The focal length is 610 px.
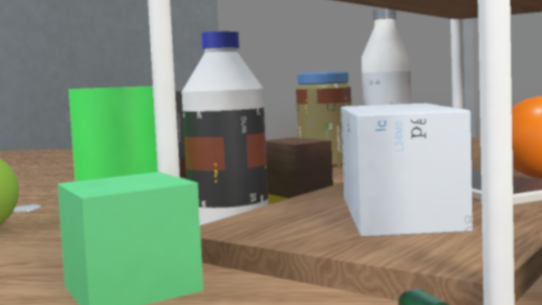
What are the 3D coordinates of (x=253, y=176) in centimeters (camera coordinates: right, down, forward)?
(-1.4, 1.9, 48.4)

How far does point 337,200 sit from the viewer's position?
0.48m

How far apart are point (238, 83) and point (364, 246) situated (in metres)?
0.18

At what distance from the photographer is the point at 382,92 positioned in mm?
758

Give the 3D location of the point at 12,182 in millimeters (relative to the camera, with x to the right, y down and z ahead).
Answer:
(-203, 23, 500)

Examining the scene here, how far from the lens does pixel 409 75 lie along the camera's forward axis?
0.77 m

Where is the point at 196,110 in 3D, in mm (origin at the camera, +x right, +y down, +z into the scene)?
(-57, -33, 476)

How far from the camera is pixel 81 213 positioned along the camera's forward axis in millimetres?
306

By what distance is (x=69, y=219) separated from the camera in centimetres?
33.2

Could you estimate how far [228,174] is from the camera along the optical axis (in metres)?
0.47

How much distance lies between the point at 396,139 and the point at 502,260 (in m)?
0.12

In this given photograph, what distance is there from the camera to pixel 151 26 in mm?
384

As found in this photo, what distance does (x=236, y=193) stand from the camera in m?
0.48

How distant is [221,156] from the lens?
474 mm
